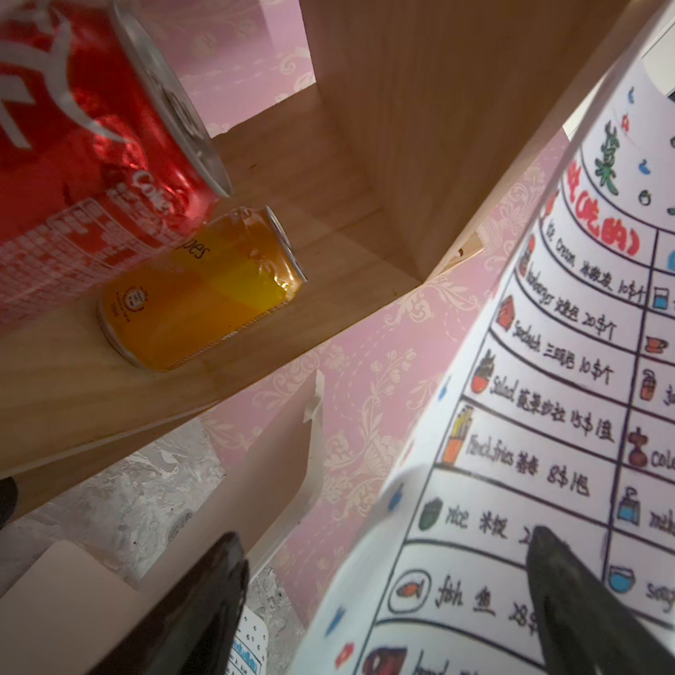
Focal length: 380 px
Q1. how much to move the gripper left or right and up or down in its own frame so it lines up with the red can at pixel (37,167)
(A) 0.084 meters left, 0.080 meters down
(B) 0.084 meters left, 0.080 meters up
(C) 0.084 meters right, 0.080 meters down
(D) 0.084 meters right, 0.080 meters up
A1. B

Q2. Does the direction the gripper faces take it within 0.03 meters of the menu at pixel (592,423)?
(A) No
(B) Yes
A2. A

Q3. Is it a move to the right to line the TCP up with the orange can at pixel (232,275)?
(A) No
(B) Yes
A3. A

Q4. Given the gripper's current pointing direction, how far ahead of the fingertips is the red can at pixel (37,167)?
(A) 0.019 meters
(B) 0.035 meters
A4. B

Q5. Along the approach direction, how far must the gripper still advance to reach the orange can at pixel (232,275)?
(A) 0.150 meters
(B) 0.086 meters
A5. A

